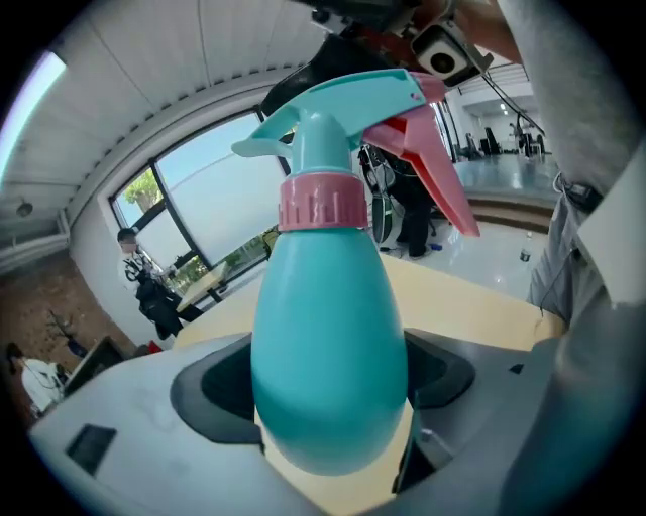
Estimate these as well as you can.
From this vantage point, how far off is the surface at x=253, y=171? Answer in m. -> The surface at x=253, y=171 sits about 1.94 m away.
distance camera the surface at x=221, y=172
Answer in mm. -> It's roughly 1741 mm from the lens.
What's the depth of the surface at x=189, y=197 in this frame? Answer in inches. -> Maybe 64 in.
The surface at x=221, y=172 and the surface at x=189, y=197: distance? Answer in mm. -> I'd say 572 mm.
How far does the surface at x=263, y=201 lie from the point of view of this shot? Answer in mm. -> Depth: 2121 mm.
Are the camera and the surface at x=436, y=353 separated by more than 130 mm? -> nope
